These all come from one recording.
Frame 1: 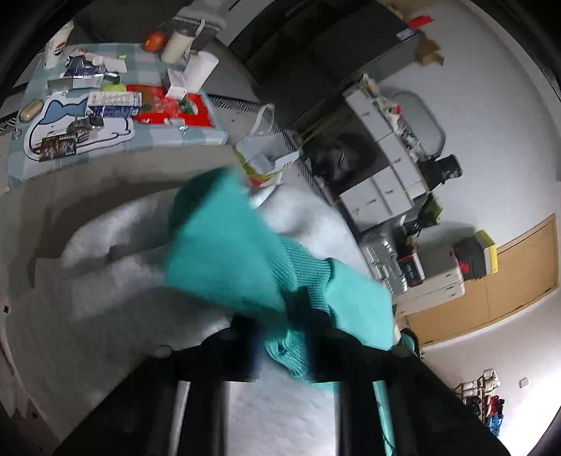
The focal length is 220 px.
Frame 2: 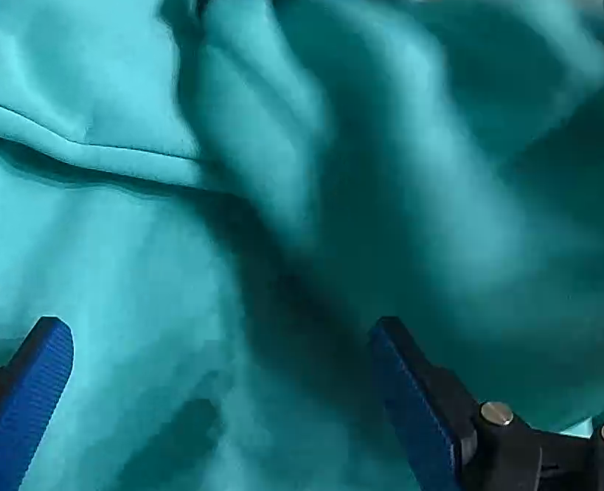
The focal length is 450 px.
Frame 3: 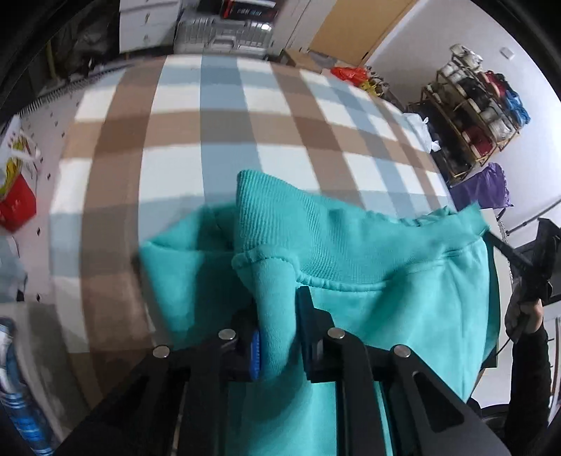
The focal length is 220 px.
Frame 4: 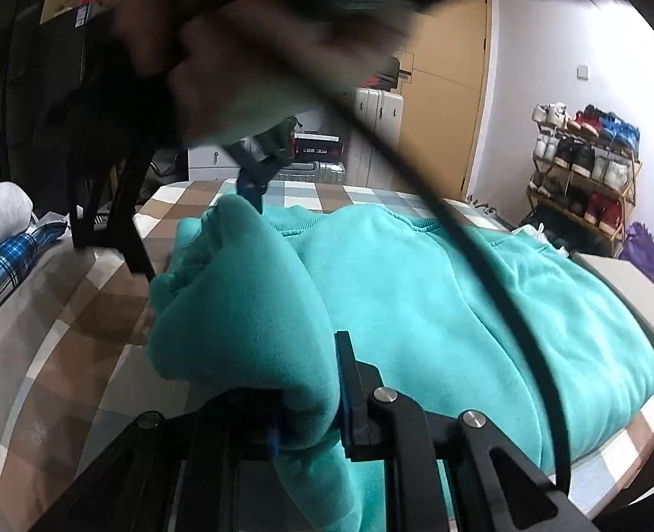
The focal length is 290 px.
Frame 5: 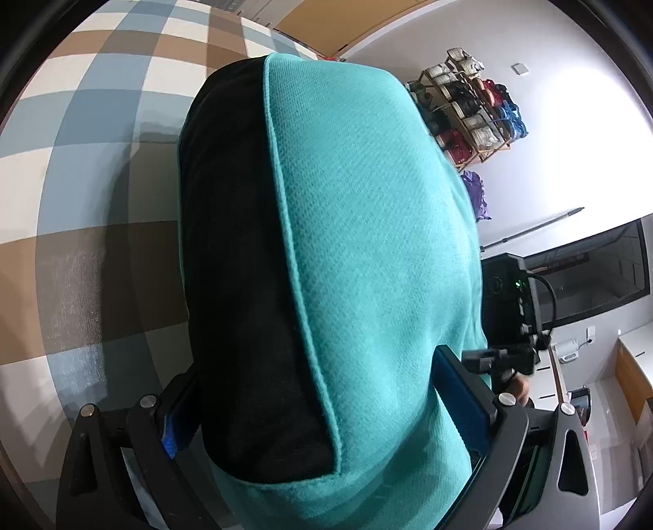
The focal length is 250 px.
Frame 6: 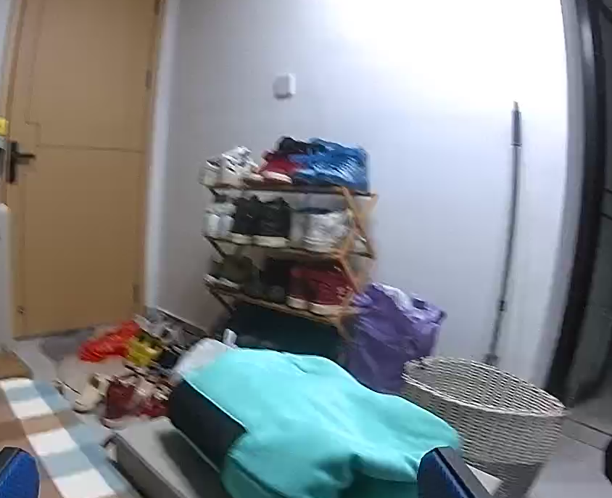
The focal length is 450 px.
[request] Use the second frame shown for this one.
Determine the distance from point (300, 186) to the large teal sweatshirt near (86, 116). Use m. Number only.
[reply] 0.08
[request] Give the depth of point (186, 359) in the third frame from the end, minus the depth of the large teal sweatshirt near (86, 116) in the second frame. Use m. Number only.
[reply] -0.07
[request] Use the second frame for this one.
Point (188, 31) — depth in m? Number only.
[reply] 0.18
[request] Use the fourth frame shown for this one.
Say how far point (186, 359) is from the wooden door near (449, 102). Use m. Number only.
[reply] 2.02
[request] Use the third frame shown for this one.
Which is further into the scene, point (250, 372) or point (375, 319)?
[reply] point (375, 319)
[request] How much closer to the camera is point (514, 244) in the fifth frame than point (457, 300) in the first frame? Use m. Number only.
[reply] 0.37
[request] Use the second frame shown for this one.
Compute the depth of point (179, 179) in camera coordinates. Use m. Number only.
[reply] 0.15
